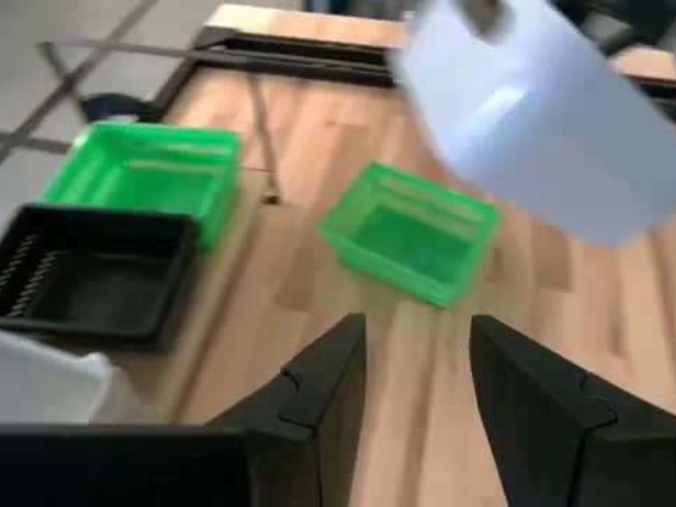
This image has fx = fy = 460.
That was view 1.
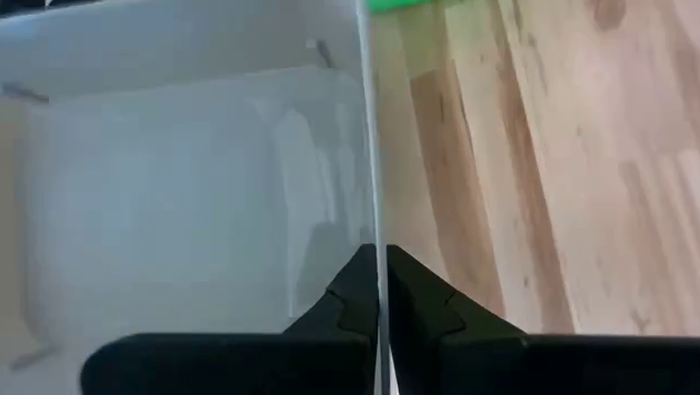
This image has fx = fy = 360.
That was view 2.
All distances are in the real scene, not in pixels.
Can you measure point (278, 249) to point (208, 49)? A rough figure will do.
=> 0.10 m
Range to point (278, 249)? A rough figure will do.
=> 0.17 m
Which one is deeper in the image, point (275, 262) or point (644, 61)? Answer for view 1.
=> Point (644, 61)
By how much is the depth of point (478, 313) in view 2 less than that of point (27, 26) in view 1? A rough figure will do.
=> 2.48 m
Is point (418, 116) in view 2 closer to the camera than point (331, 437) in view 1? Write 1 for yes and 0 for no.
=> 0
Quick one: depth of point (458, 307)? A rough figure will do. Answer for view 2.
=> 0.07 m
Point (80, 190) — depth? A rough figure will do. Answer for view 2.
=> 0.19 m
